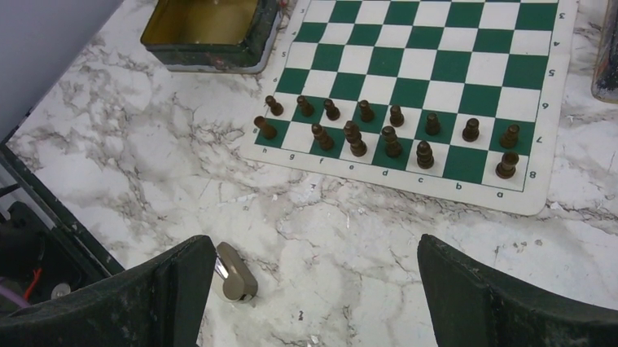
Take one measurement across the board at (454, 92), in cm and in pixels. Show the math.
True span ≈ 33.8 cm
Edge pixels: (270, 63), (559, 109)
Span in pixels = √((559 - 270)² + (109 - 63)²) = 293 px
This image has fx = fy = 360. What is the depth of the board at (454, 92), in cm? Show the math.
Distance from the camera = focal length · true span / span in pixels = 360 · 33.8 / 293 = 41.5 cm
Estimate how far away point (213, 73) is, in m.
0.492
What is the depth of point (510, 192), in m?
0.330
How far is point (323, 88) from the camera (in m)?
0.428
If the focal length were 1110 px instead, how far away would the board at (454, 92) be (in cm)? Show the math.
Distance from the camera = focal length · true span / span in pixels = 1110 · 33.8 / 293 = 128.0 cm
